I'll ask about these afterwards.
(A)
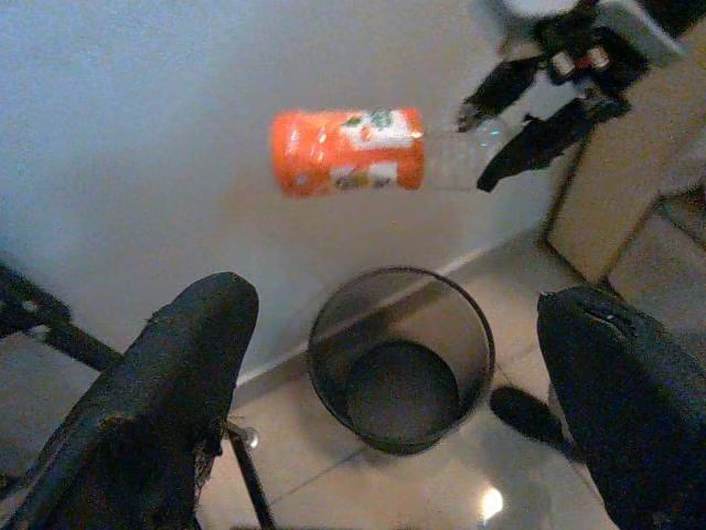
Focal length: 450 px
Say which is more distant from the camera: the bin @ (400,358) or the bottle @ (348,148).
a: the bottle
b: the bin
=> b
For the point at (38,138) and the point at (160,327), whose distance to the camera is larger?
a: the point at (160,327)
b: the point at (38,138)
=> b
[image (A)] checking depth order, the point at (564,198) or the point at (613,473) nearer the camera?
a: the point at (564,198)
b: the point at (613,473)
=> b
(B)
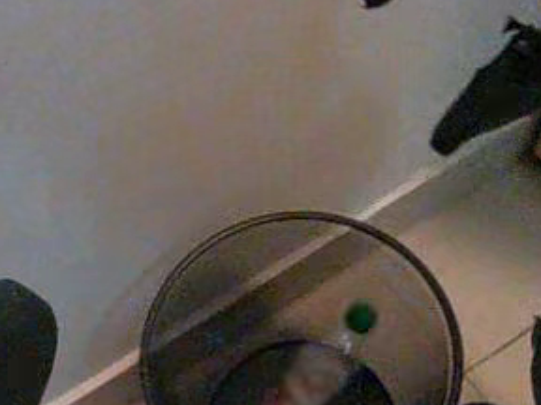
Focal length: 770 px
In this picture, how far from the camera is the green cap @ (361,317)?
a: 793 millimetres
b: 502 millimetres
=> a
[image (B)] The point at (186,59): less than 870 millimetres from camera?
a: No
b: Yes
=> b
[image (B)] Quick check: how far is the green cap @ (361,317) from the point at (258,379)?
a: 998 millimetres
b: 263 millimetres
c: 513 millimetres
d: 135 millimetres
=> d
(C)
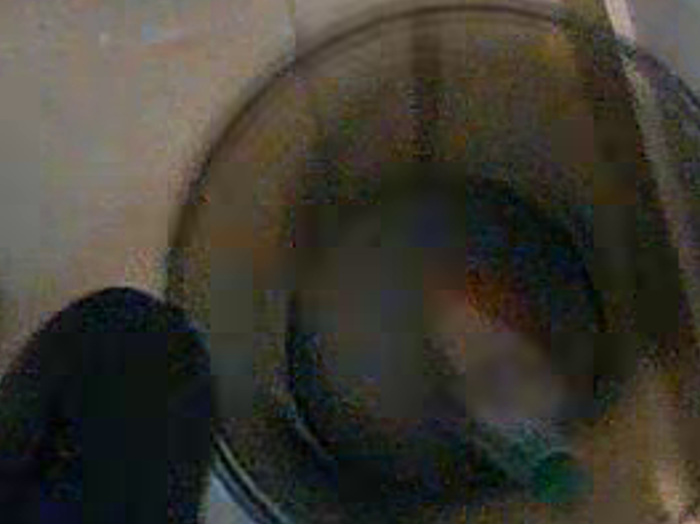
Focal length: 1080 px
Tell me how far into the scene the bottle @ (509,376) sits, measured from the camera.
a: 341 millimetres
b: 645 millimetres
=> b
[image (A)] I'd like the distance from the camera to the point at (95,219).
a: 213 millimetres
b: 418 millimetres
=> b
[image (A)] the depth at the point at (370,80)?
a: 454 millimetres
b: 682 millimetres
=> a
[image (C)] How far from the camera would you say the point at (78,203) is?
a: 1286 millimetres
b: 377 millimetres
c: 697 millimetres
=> c
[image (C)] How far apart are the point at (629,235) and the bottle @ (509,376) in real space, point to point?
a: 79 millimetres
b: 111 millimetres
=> b
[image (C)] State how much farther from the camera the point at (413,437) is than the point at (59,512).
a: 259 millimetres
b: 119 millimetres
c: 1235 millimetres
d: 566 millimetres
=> d
